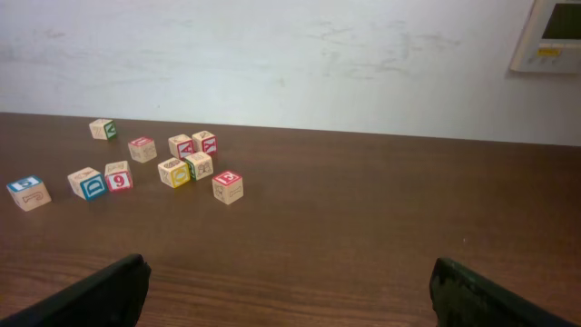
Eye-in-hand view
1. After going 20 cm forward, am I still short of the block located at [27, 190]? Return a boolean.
true
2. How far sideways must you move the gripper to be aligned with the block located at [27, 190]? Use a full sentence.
To line the gripper up with the block located at [27, 190], it needs to move 0.332 m left.
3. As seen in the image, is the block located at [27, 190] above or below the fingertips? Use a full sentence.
The block located at [27, 190] appears above the fingertips in the image.
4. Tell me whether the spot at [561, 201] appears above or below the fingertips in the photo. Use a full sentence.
In the photo, the spot at [561, 201] is above the fingertips.
